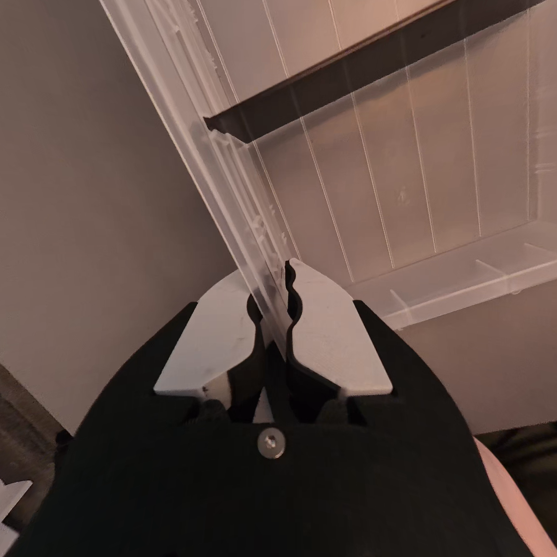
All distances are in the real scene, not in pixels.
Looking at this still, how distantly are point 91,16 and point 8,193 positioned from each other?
0.440 ft

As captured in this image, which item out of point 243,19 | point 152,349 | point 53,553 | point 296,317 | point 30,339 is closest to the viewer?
point 53,553

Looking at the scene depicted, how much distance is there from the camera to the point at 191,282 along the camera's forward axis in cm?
20.6

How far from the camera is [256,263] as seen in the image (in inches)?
4.09

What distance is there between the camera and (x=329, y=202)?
0.179 m

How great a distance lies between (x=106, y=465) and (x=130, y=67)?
0.671 ft

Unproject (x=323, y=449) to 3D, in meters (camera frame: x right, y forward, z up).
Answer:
(0.009, 0.049, -0.035)

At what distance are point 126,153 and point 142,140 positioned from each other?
0.59 inches

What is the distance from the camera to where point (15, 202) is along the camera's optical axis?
180 millimetres

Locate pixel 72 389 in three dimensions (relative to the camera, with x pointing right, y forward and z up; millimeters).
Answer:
(-220, 256, -118)

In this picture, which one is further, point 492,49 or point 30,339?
point 30,339

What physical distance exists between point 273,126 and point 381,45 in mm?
66

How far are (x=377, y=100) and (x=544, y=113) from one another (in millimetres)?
111

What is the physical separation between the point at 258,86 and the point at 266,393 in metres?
0.249

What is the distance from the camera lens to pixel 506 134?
0.161m

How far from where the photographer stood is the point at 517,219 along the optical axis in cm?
18.3

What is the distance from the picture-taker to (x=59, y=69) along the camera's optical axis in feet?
0.486

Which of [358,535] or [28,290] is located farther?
[28,290]

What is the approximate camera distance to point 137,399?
0.203 feet

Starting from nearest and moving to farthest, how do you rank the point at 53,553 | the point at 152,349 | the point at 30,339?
the point at 53,553 → the point at 152,349 → the point at 30,339

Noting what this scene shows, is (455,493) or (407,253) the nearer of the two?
(455,493)

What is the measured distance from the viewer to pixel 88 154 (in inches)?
6.57

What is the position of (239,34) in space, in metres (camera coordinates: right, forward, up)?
(-0.023, 0.142, 0.146)
